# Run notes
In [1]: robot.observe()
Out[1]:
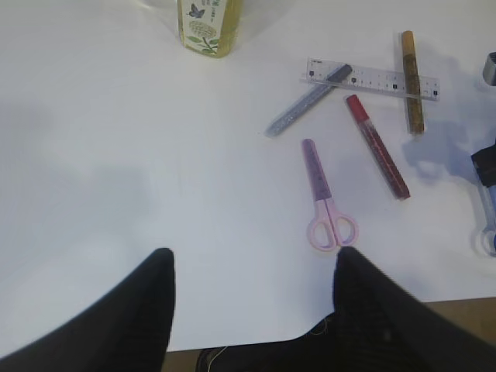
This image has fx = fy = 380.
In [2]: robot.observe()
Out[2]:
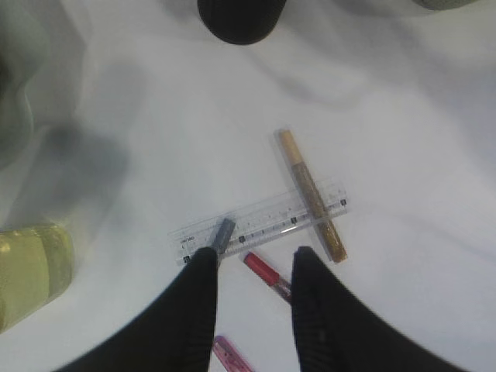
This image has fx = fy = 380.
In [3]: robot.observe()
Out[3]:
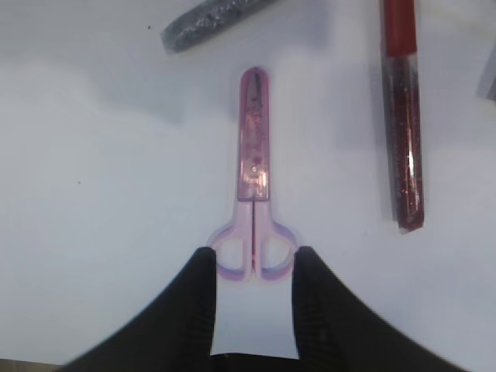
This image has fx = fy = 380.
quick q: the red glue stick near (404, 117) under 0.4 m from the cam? Yes.
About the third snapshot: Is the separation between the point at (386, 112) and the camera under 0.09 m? No.
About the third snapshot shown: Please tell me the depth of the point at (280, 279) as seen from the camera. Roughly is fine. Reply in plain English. The depth is 0.23 m.
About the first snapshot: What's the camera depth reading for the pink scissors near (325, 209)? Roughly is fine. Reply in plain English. Around 0.41 m.
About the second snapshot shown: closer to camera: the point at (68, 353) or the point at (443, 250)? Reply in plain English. The point at (68, 353), it seems.
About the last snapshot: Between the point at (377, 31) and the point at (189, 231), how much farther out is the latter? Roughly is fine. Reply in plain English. The point at (189, 231) is farther by 0.03 m.
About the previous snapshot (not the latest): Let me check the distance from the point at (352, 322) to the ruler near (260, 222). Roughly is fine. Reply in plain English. ~0.27 m
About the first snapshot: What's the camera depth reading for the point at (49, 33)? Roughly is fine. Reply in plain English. 0.41 m.
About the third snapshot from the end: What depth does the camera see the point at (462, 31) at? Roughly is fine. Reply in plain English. Roughly 0.49 m from the viewpoint.
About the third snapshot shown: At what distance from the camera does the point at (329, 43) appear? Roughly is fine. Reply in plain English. The depth is 0.19 m.
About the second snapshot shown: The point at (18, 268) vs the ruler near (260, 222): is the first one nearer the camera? Yes.
